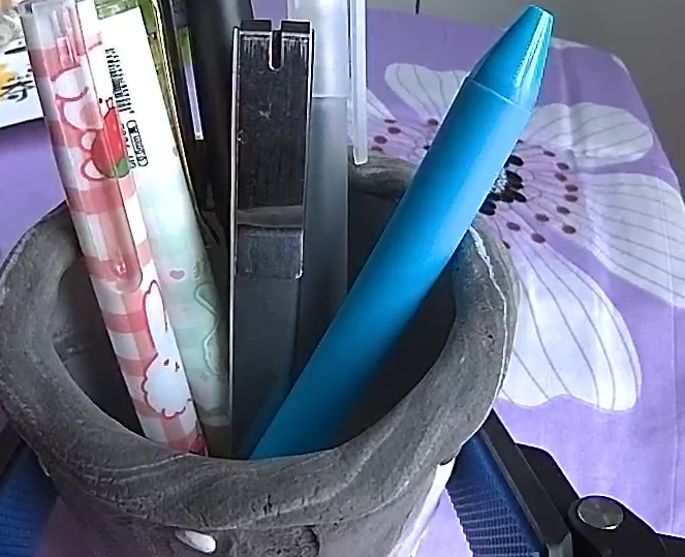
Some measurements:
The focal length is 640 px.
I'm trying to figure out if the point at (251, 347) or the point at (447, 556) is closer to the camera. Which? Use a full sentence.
In this photo, of the point at (251, 347) and the point at (447, 556), the one closer to the camera is the point at (251, 347).
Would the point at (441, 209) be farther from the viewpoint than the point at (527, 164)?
No.
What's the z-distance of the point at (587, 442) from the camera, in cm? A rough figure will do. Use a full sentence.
The point at (587, 442) is at a depth of 18 cm.
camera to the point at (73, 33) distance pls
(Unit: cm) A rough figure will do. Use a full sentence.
The scene depth at the point at (73, 33) is 7 cm.
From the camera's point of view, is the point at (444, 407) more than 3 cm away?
Yes.
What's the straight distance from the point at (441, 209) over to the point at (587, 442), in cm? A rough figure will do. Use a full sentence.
The direct distance between the point at (441, 209) and the point at (587, 442) works out to 13 cm.
